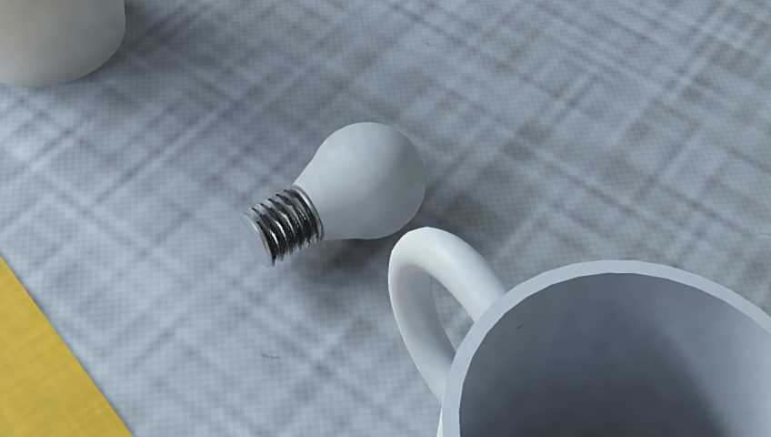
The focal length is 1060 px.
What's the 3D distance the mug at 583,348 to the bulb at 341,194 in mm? 82
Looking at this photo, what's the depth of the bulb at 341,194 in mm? 279
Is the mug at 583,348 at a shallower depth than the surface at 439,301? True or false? true
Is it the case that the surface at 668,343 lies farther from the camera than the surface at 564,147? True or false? false
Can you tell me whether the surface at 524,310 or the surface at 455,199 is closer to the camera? surface at 524,310
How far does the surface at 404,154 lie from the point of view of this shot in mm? 283
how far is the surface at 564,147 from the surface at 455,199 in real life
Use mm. 40
